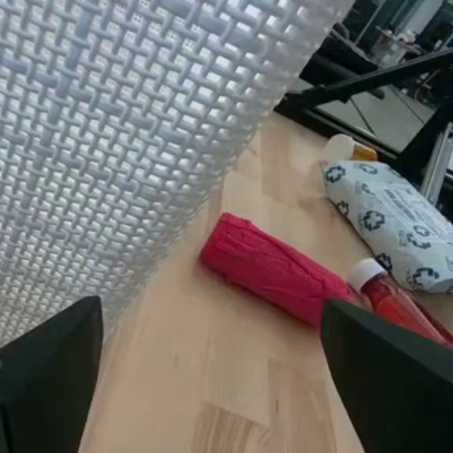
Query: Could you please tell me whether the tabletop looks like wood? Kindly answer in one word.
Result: Yes
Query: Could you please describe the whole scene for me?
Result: A wooden tabletop is seen from between two dark gripper fingers, with a pale, woven-textured surface filling the upper left. On the table are a rolled pinkish-red item, a bottle of red liquid with a white cap, a white package printed with dark recycling symbols, and another white-capped container. Dark framing and a cluttered, blurry room are visible in the background.
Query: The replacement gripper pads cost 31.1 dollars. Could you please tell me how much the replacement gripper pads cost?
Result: The replacement gripper pads cost 31.1 dollars.
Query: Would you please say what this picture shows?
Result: The picture shows a gripper's view of a wooden table holding a rolled pinkish-red item, a bottle of red liquid, a patterned white package and a white-capped container, beside a pale woven-textured surface.
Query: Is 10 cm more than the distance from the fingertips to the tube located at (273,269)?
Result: No
